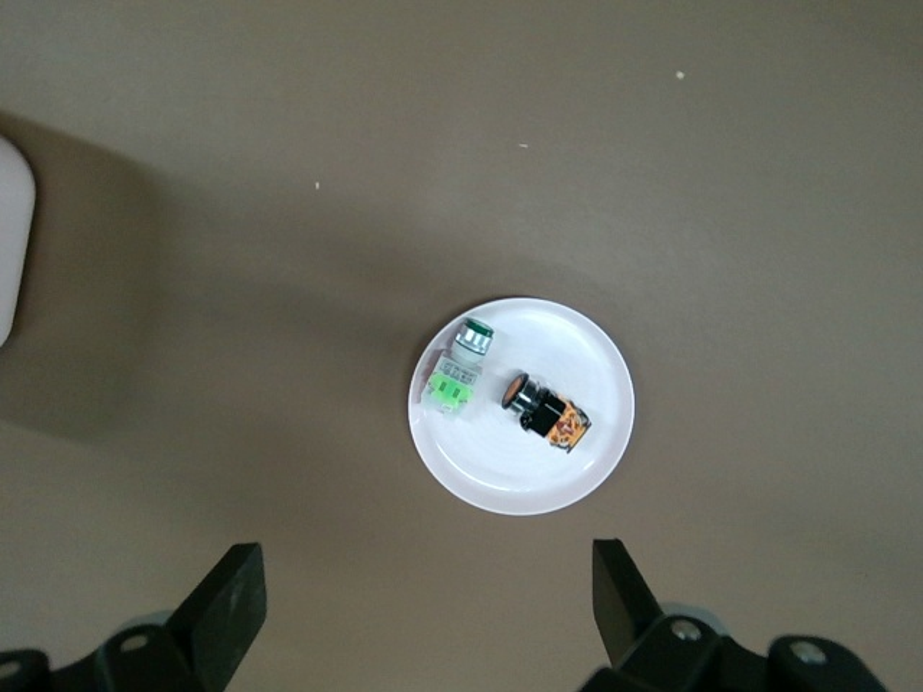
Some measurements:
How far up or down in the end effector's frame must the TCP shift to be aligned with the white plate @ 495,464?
down: 78 mm
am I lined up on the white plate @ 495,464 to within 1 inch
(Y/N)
N
